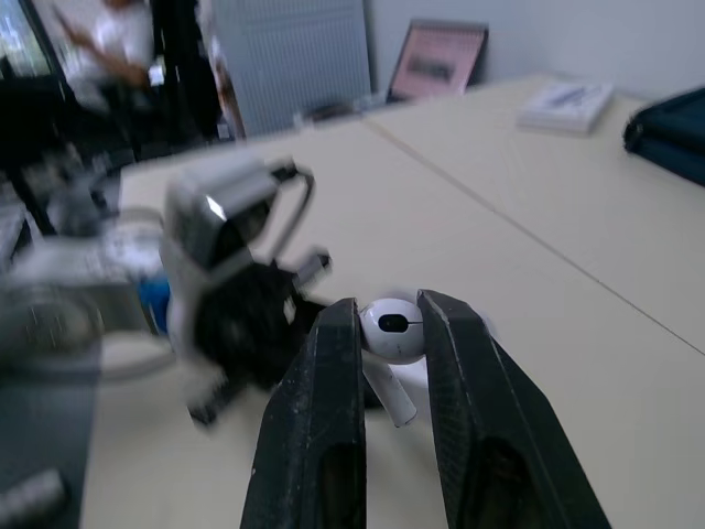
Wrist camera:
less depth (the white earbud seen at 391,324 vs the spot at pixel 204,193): The white earbud seen at 391,324
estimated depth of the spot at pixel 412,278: 0.402m
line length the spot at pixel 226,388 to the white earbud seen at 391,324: 0.162m
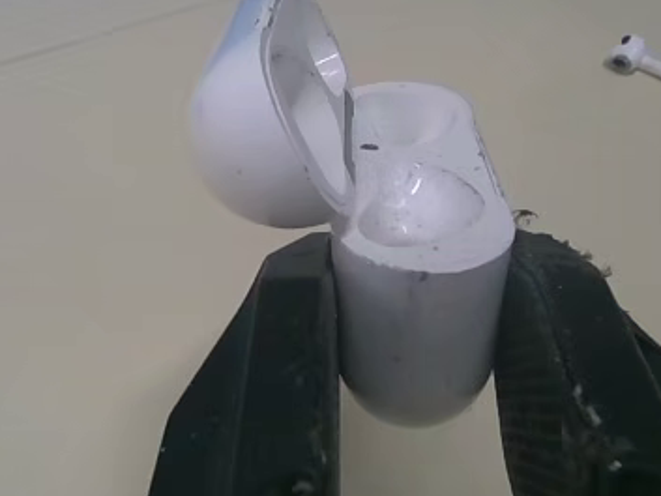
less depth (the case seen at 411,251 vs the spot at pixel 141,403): The case seen at 411,251
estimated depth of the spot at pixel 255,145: 0.080m
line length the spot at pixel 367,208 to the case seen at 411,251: 0.009m
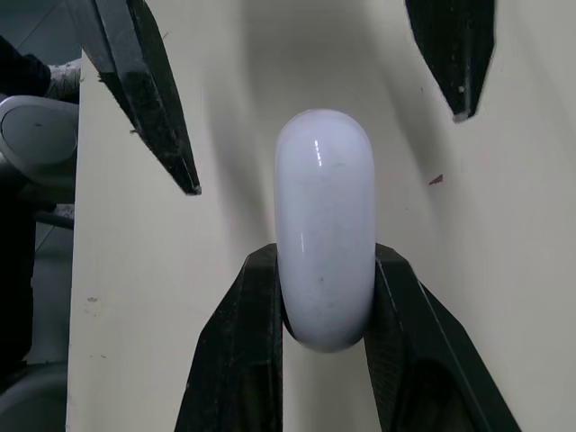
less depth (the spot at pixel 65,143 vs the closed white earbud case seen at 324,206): The closed white earbud case seen at 324,206
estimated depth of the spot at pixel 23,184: 0.296m
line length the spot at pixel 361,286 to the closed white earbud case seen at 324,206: 0.018m
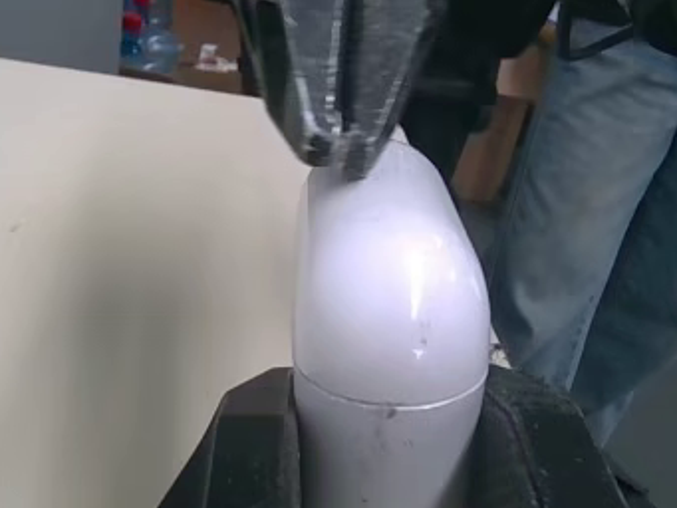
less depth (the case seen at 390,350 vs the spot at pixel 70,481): The case seen at 390,350
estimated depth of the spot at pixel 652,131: 0.861m
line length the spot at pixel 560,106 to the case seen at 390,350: 0.852m
